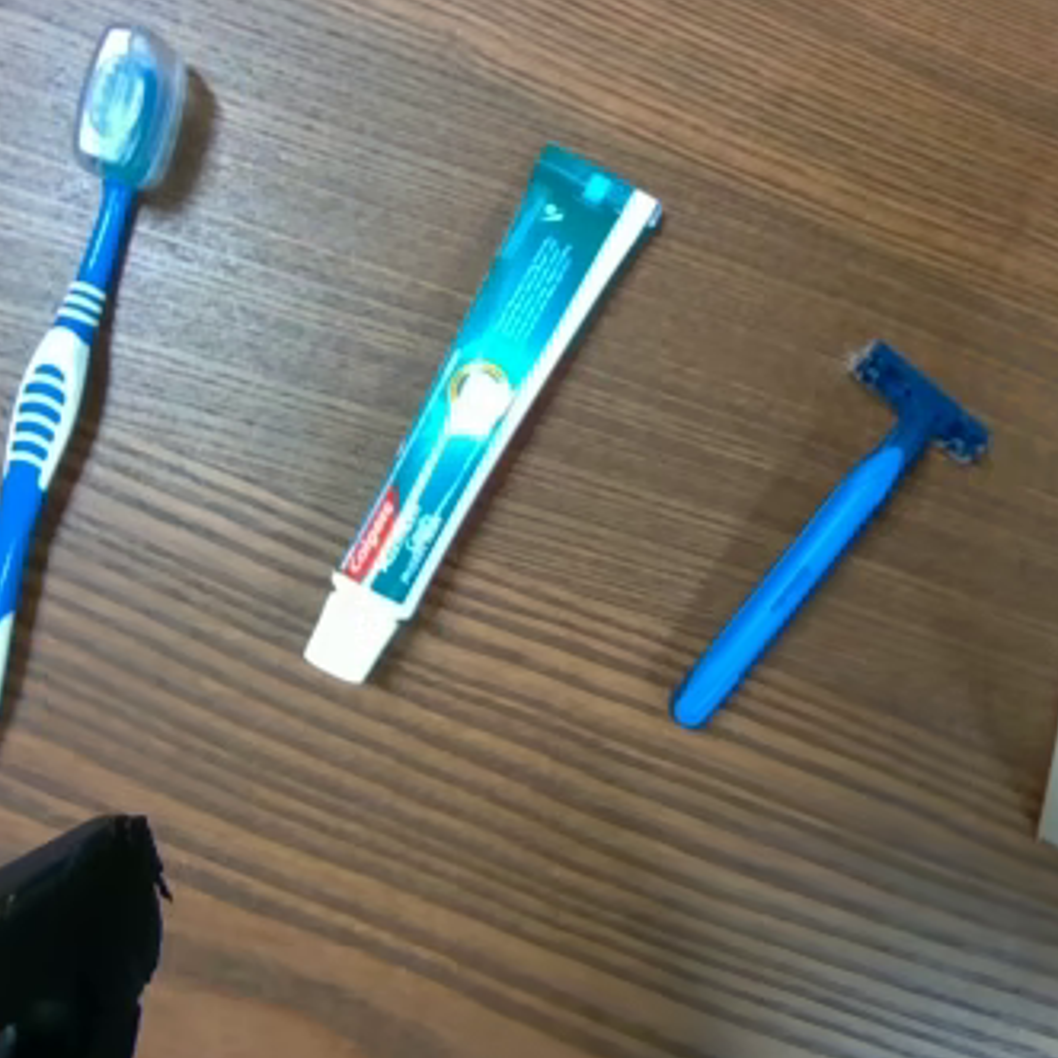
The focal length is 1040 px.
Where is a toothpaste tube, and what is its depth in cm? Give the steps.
Position in the image: (586, 215)
Edges: (353, 680), (606, 174)
Span in the image = √((606 − 353)² + (680 − 174)²) = 566 px
True span ≈ 14.1 cm
Distance = focal length × true span ÷ span in the image = 1040 × 14.1 ÷ 566 = 25.9 cm
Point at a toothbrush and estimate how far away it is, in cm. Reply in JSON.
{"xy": [132, 100], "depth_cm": 23.5}
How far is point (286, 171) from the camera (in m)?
0.260
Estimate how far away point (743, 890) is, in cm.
27.8
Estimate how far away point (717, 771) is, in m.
0.277
